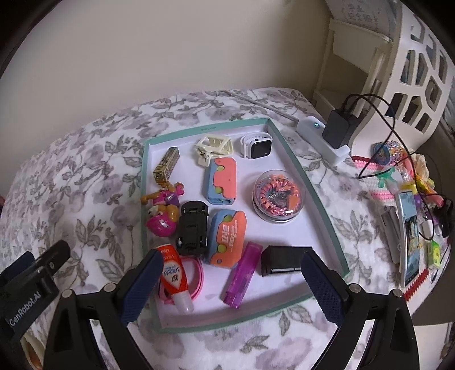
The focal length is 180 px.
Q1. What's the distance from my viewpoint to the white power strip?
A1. Around 27.8 centimeters.

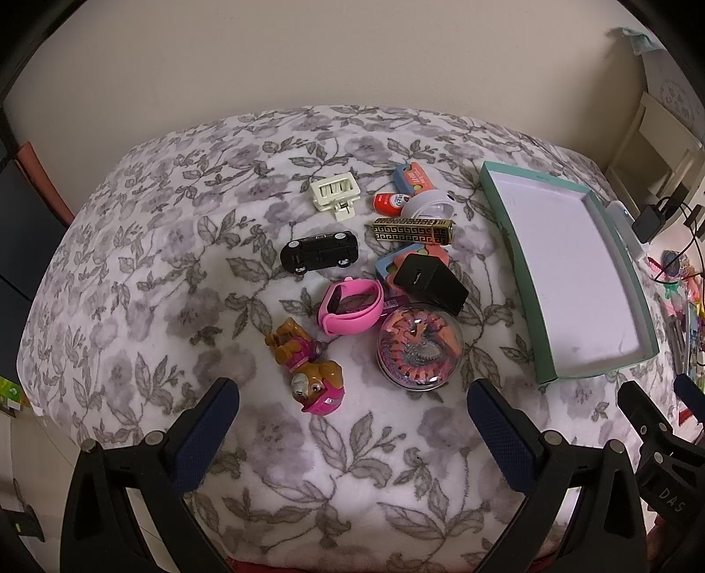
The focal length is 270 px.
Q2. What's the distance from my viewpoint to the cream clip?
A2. Around 28.3 centimeters.

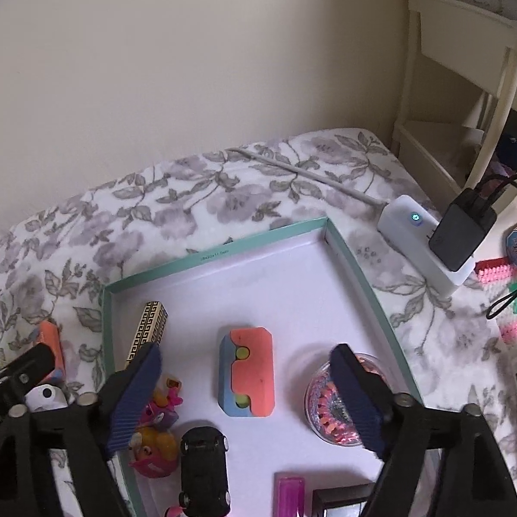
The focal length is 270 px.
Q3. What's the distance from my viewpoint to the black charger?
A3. Around 16.2 centimeters.

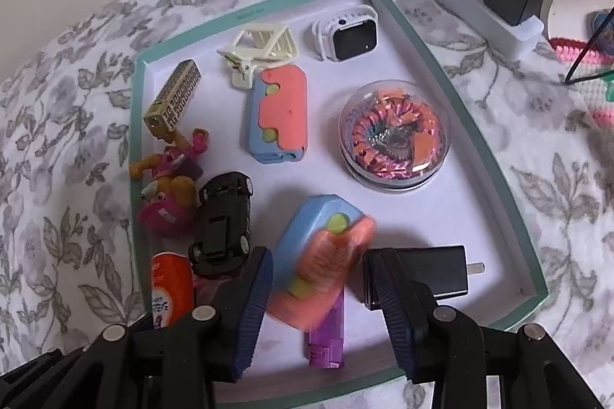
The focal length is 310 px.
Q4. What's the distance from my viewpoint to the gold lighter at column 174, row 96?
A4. Around 20.3 centimeters.

